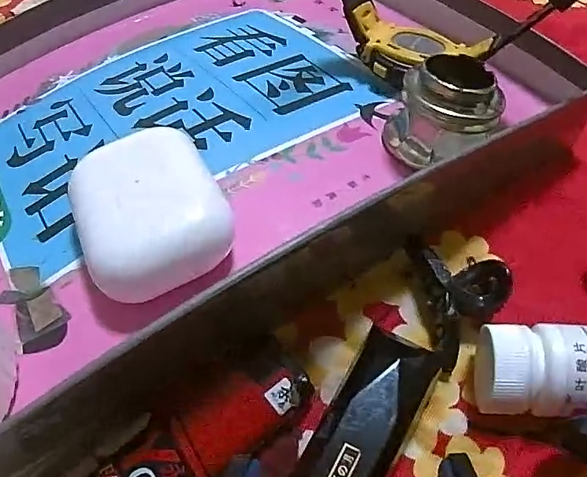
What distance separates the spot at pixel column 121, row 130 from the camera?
18.4cm
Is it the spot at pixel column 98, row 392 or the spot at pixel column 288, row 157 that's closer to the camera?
The spot at pixel column 98, row 392
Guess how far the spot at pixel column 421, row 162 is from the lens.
16.4cm
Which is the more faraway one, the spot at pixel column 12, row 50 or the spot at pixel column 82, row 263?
The spot at pixel column 12, row 50
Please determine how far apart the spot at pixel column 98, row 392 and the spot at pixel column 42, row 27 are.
22.8cm
